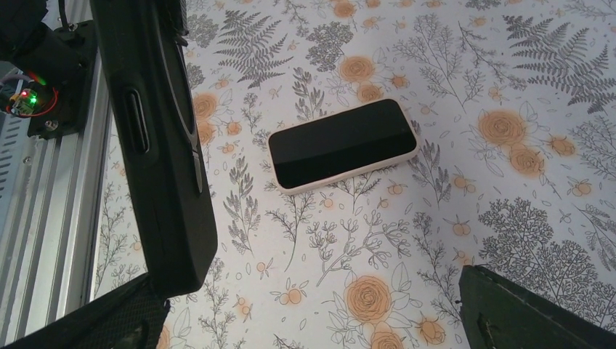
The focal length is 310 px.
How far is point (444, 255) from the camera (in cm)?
27.8
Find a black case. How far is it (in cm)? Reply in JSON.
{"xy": [142, 56], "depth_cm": 8.5}
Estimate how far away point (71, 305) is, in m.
0.308
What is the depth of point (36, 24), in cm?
36.3
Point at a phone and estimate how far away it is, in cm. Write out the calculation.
Position in the image: (362, 139)
Opposite edges: (273, 166), (410, 125)
Apparent span = sqrt((410 - 273)**2 + (166 - 125)**2) = 143 px
Physical span ~ 14.8 cm
Depth = focal length * physical span / apparent span = 310 * 14.8 / 143 = 32.1 cm
